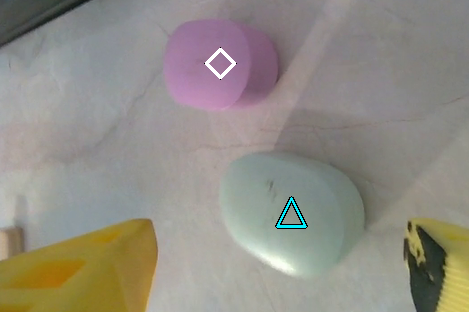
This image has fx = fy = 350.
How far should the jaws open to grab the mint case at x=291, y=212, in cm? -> Approx. 4.3cm.
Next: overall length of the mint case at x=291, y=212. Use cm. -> Approx. 6.0cm.
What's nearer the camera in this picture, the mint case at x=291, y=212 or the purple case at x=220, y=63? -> The mint case.
